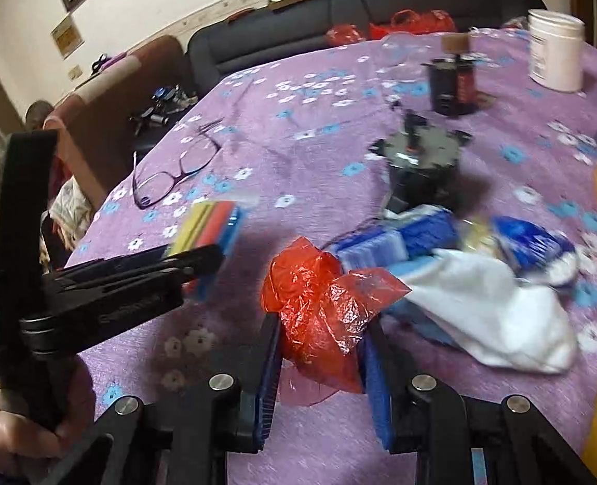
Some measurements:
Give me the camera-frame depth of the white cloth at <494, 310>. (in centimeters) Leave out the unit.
12.9
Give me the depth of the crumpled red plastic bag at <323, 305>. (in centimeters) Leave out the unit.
11.7
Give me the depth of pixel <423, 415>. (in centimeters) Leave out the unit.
6.6
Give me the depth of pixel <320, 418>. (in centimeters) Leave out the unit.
16.0
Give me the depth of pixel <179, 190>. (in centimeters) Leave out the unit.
38.2
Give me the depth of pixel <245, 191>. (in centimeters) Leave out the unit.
33.2
